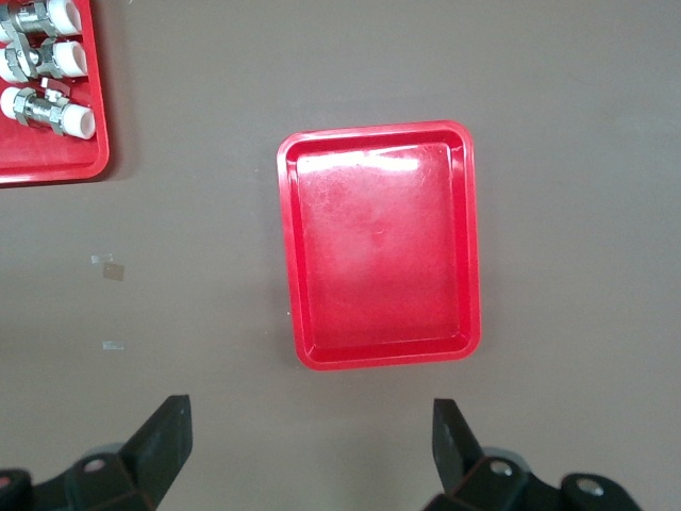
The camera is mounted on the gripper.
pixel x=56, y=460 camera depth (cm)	63
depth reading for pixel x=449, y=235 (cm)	59
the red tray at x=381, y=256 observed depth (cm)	59
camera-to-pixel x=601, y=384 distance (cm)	63
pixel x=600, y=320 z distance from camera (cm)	61
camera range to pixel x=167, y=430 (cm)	13
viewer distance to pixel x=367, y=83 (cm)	56
